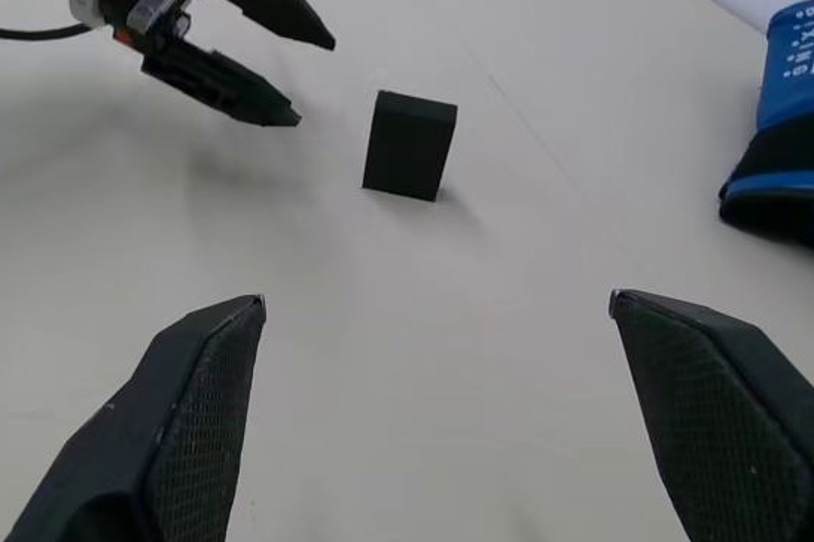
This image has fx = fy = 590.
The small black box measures 0.041 m across.
